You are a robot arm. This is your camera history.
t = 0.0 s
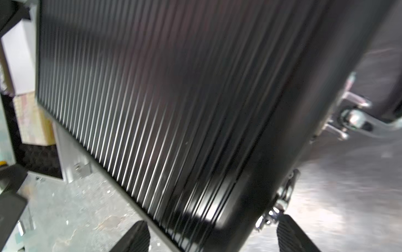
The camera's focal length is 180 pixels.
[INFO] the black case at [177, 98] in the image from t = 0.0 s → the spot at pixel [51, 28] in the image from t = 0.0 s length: 13.6 cm
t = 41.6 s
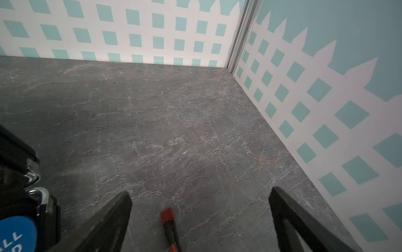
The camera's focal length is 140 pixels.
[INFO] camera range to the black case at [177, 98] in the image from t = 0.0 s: 9.4 cm
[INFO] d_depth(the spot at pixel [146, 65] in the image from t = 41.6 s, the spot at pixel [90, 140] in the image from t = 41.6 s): 20.4 cm
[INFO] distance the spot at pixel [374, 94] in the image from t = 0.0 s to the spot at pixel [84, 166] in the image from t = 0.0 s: 30.7 cm
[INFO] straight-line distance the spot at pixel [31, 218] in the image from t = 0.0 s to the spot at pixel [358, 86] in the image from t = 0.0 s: 66.8 cm
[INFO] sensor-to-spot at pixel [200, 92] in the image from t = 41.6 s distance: 37.8 cm
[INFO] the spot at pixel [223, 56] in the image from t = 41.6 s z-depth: 48.8 cm
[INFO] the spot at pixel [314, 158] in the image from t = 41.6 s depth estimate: 30.3 cm
